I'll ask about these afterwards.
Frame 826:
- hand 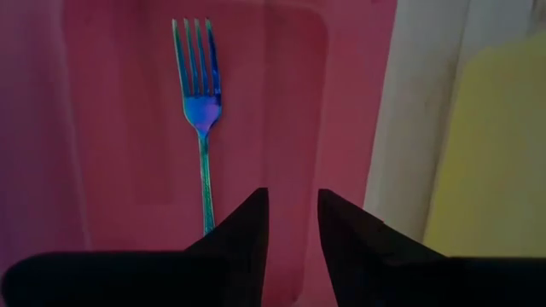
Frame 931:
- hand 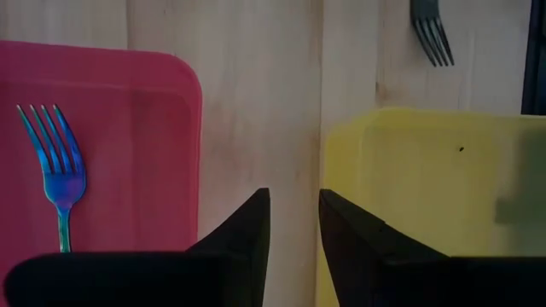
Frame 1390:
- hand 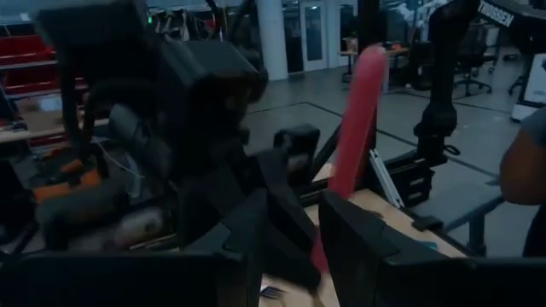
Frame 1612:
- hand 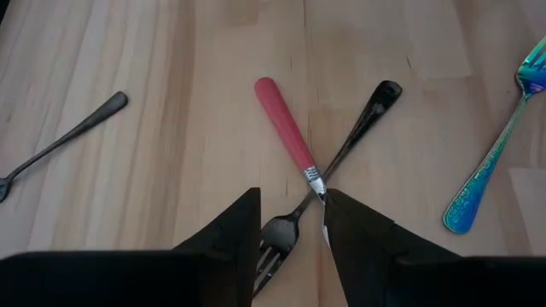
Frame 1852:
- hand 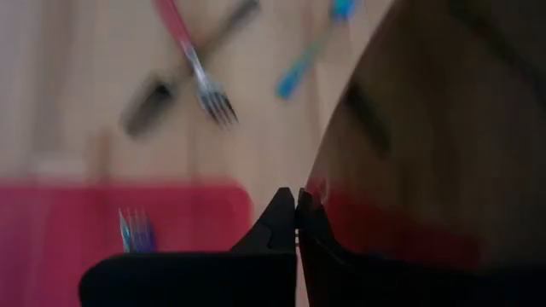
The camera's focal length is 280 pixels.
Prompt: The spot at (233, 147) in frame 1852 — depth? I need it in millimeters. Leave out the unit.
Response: 284

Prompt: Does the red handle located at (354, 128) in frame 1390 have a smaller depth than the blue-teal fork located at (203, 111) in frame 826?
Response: yes

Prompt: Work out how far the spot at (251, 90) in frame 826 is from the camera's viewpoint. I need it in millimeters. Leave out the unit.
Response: 189

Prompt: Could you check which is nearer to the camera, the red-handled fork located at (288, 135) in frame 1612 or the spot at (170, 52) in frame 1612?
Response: red-handled fork located at (288, 135) in frame 1612

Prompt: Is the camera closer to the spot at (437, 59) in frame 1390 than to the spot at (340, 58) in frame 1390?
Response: yes

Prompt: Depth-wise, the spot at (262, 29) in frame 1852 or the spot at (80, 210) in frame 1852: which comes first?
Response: spot at (80, 210) in frame 1852

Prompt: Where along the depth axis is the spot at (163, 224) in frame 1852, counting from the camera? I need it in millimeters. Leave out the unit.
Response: 257

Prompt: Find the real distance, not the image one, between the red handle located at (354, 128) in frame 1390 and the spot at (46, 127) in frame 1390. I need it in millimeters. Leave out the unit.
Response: 2710

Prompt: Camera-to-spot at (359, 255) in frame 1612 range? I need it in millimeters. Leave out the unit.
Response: 76

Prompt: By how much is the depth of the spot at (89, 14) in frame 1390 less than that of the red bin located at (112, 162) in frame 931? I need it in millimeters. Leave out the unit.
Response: 33

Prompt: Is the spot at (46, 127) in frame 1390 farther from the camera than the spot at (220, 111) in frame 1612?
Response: yes

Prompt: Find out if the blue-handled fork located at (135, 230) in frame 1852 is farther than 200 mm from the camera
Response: yes

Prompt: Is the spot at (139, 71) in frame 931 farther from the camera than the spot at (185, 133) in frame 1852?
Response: no

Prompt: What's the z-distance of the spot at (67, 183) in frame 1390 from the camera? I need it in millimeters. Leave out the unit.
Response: 2065

